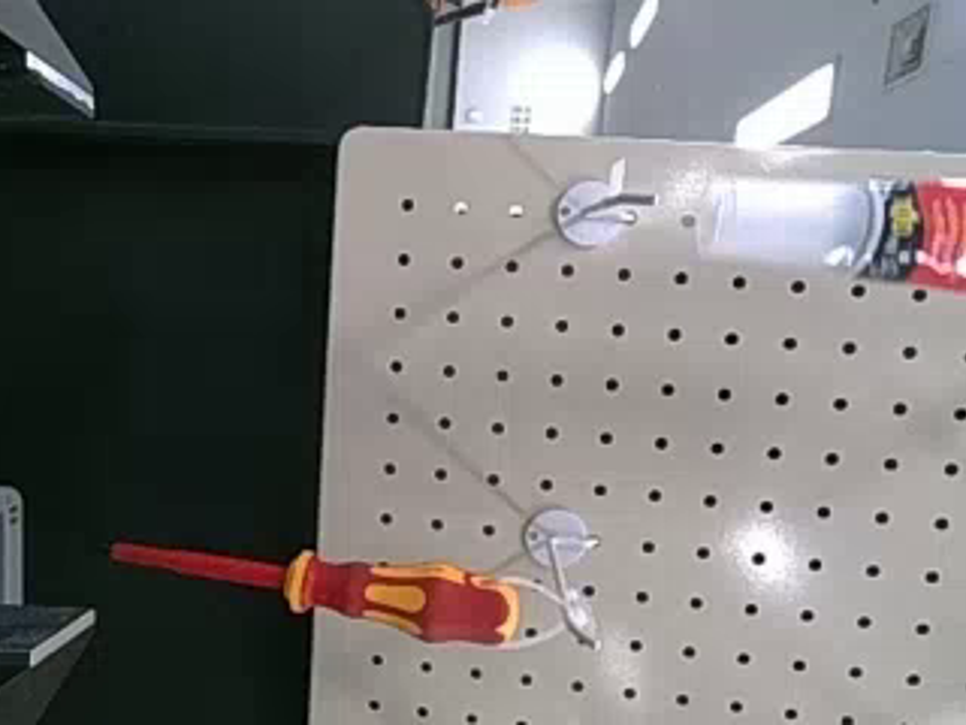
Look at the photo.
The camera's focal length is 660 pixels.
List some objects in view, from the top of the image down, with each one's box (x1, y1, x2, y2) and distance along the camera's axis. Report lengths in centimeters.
metal pegboard hook: [552, 160, 658, 248]; 33.8 cm
metal pegboard hook: [522, 508, 601, 649]; 36.0 cm
red and yellow screwdriver: [112, 544, 519, 646]; 27.2 cm

